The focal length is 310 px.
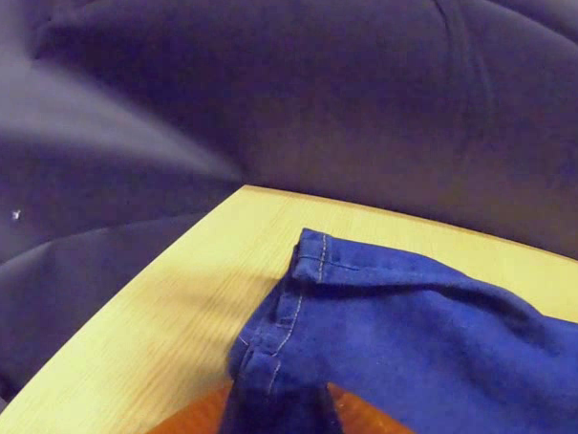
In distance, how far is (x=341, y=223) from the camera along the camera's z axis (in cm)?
28.3

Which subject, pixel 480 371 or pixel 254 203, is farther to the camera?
pixel 254 203

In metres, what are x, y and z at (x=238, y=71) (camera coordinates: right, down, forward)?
(-0.043, -0.150, 0.243)

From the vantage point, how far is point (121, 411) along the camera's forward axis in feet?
0.368

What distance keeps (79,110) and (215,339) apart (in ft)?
1.077

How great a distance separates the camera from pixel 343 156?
281mm

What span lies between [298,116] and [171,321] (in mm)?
216

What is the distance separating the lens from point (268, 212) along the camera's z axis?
293mm

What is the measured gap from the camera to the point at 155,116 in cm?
29.1

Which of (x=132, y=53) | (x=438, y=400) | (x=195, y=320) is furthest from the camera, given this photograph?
(x=132, y=53)

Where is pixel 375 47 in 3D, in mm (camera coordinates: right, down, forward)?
(66, -152, 197)

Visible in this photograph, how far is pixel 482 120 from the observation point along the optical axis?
0.205 meters

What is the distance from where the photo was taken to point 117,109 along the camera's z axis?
286 mm

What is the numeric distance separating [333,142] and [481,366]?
233 mm

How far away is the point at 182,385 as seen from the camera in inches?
5.22

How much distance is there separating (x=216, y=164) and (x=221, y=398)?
0.881 feet

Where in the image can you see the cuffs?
[304,296]

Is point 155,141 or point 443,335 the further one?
point 155,141
